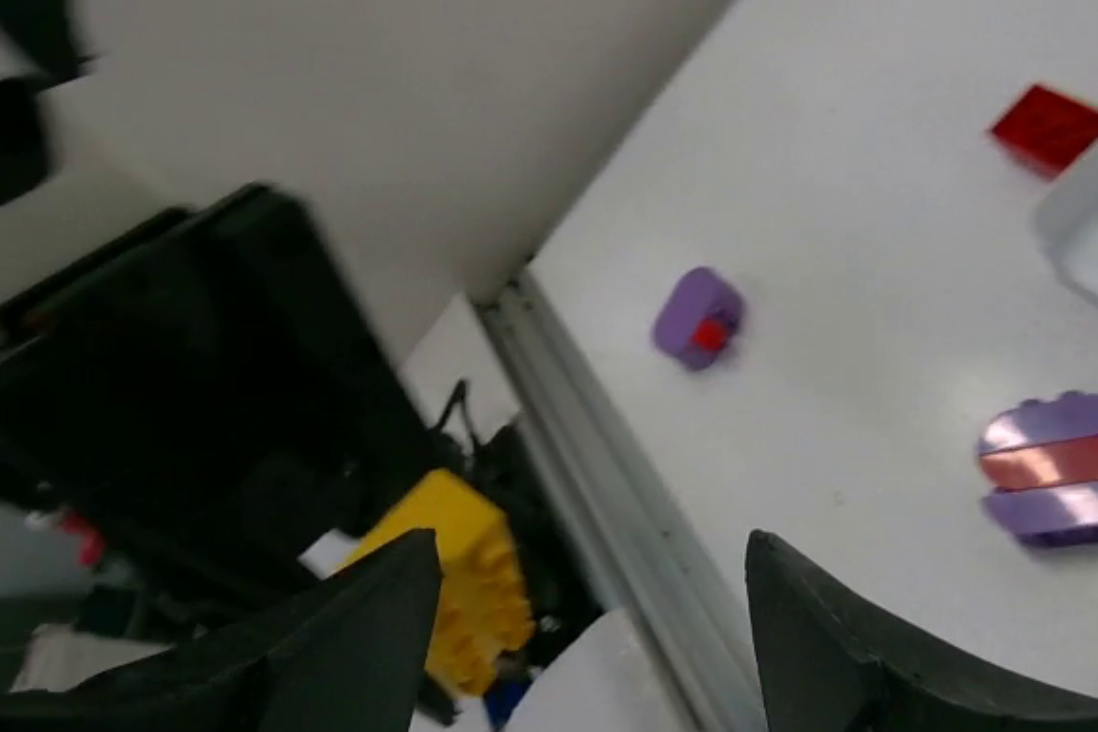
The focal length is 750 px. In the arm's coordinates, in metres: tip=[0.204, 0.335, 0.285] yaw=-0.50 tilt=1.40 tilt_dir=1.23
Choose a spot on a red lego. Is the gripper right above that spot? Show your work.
Red lego: at (1047, 128)
Going straight down, the gripper lands at: (1007, 698)
Error right in the image ≈ 0.086 m
Error up in the image ≈ 0.259 m
Image right, in the arm's axes = (cos(yaw), sin(yaw)) = (cos(-0.50), sin(-0.50)) = (0.878, -0.479)
Image up, in the arm's axes = (-sin(yaw), cos(yaw)) = (0.479, 0.878)
Move = error right × image right + error up × image up = 0.086 × (0.878, -0.479) + 0.259 × (0.479, 0.878) = (0.200, 0.186) m
New position = tip + move = (0.204, 0.335) + (0.200, 0.186) = (0.404, 0.521) m
Distance to move = √(0.200² + 0.186²) = 0.273 m
Lined up (within 0.02 m)? 0.273 ≥ 0.02, so no
